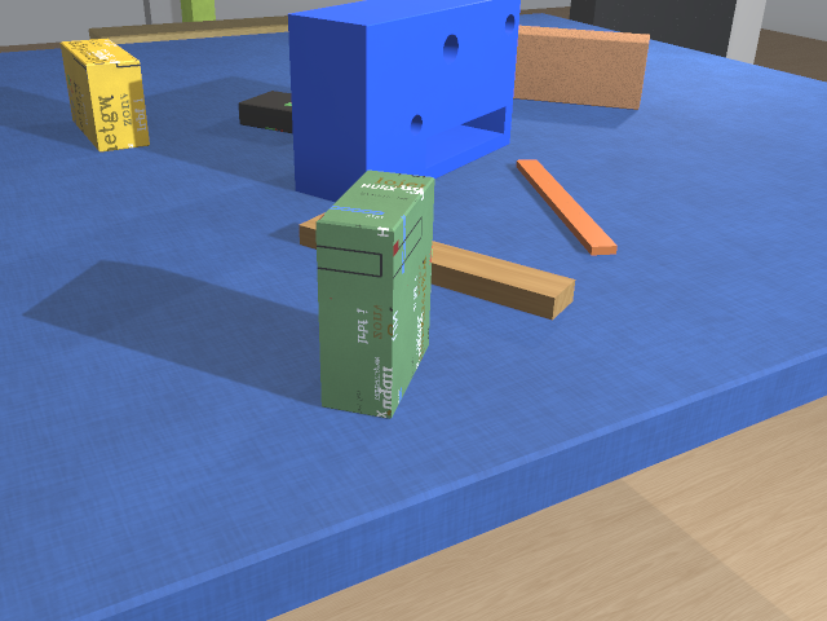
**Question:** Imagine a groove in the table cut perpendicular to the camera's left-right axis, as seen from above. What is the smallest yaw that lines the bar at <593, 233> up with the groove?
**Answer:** 10°

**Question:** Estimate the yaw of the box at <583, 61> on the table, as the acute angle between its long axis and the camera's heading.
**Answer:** 75°

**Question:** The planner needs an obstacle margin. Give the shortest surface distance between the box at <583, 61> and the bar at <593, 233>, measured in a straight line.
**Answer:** 7.5 inches

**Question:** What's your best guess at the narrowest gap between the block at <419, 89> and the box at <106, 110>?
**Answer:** 5.9 inches

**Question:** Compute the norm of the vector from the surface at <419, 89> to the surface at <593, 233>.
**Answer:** 5.7 inches

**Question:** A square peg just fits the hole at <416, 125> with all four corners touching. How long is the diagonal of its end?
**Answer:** 0.5 inches

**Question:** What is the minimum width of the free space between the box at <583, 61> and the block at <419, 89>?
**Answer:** 4.9 inches

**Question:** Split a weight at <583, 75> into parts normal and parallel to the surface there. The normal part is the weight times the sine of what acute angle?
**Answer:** 0°

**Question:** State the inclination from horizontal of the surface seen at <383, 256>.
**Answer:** 90°

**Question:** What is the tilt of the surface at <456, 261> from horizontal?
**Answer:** 1°

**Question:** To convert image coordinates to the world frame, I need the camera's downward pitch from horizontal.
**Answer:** 28°

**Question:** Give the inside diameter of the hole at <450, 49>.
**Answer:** 0.7 inches

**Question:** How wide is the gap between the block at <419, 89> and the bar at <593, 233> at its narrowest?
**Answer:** 1.2 inches

